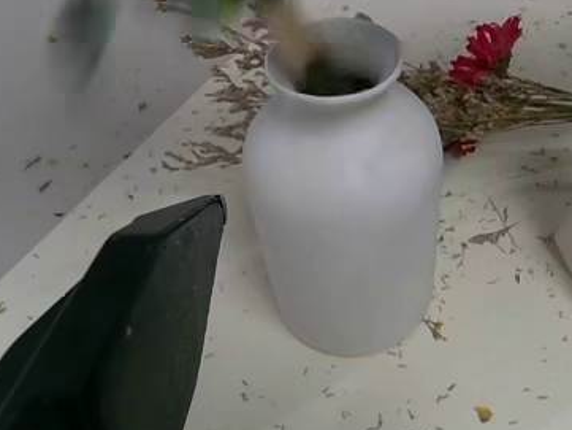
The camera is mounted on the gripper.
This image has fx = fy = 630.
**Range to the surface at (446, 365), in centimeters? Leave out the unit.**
26.7

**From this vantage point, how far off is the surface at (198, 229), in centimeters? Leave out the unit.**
9.4

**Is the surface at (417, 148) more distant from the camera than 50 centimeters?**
No

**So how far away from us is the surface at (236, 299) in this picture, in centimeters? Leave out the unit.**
30.2

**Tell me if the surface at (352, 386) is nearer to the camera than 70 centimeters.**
Yes

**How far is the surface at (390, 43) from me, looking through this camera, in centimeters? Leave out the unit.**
20.3

